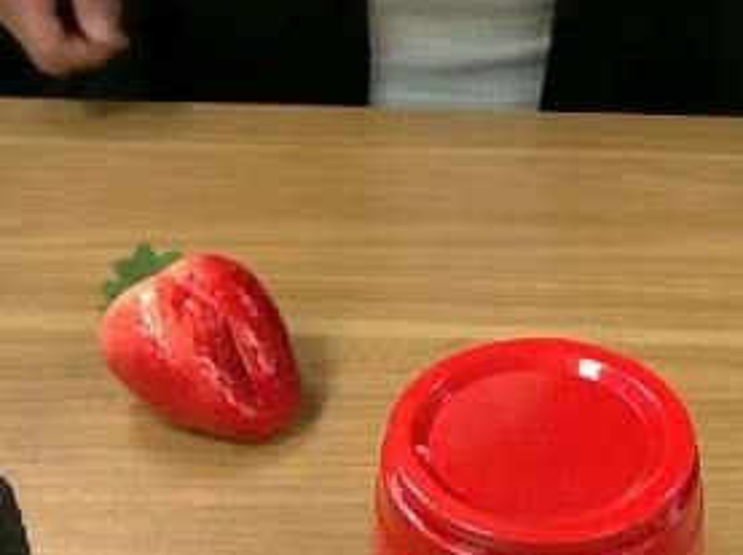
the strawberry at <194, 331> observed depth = 36.2 centimeters.
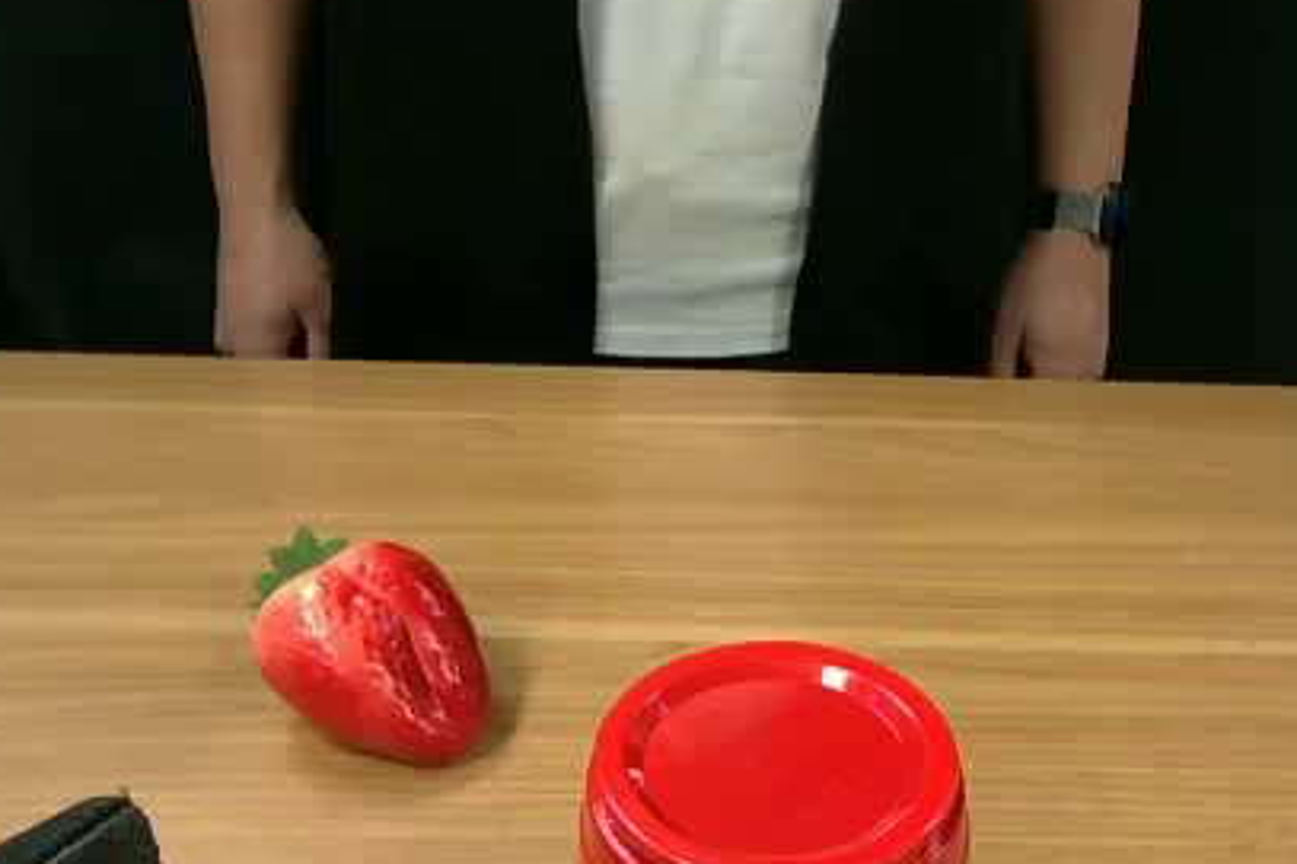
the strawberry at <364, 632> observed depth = 36.2 centimeters.
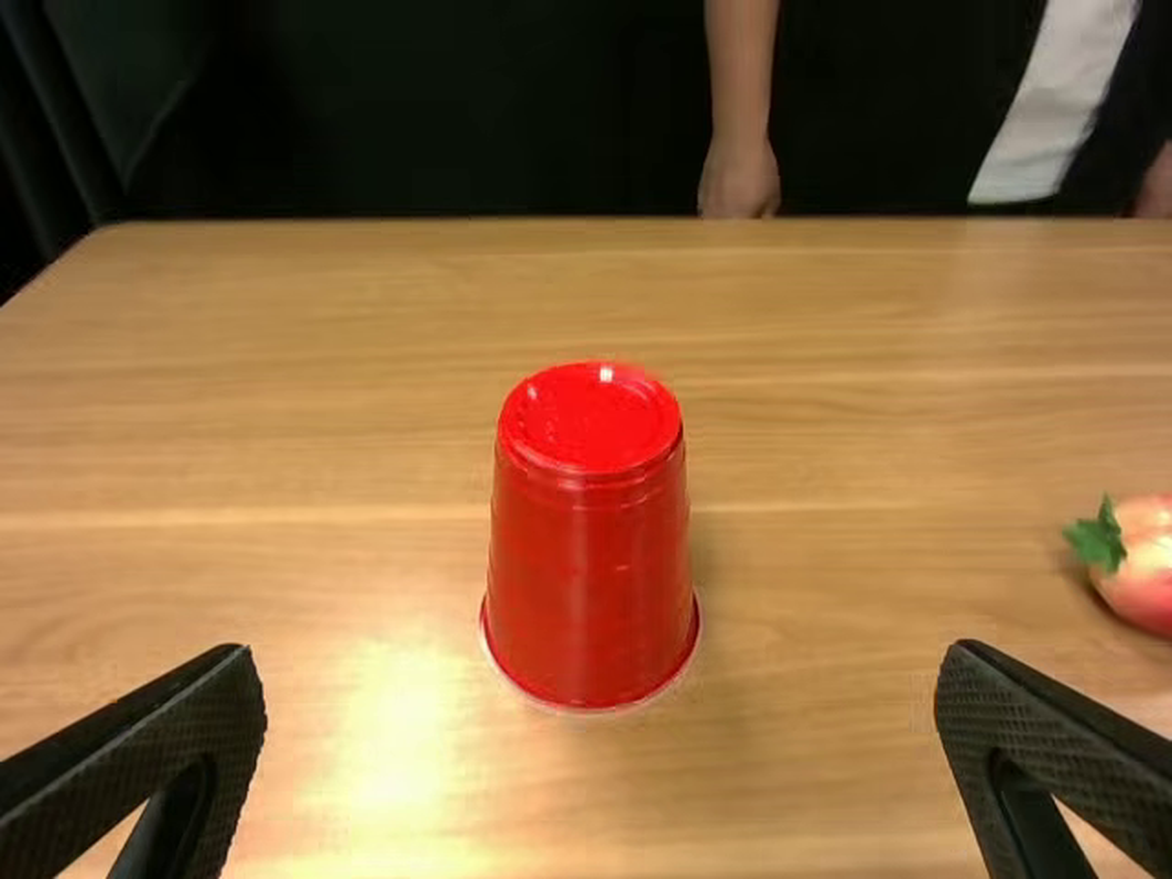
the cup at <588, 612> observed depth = 25.1 centimeters.
